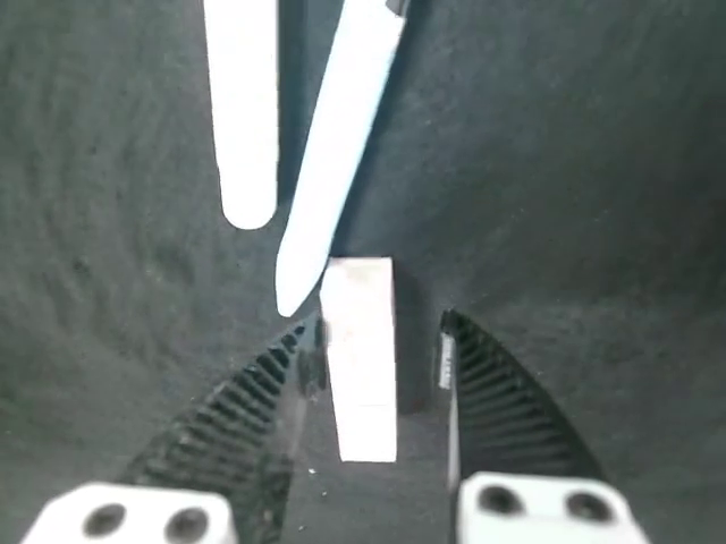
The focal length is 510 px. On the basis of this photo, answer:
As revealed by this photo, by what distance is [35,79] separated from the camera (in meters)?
0.11

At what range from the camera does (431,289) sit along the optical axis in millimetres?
128

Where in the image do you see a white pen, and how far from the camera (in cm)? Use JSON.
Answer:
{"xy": [243, 115], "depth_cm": 10.2}

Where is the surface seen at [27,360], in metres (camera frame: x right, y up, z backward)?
(-0.104, -0.027, -0.156)

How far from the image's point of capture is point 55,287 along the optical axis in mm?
140

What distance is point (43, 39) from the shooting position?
0.10m

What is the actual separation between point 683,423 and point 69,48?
0.18 metres

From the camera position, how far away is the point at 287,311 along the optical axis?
0.436ft

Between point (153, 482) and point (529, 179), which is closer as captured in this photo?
point (153, 482)

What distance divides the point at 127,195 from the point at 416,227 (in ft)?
0.23

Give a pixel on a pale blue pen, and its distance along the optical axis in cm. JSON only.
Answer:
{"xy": [339, 136], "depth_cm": 10.2}

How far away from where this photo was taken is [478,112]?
4.12 inches

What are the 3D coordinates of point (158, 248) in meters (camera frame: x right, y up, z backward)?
(-0.054, 0.006, -0.130)

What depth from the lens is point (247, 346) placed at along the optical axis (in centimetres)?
14.4

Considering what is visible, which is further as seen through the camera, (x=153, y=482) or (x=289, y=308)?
(x=289, y=308)

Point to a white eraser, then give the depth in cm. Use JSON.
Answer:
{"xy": [361, 364], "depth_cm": 13.0}

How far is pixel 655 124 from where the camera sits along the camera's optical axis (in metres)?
0.10

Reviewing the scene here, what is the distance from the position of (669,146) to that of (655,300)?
0.04 m

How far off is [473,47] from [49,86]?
90 mm

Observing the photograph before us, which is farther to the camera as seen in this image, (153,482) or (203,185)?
(203,185)
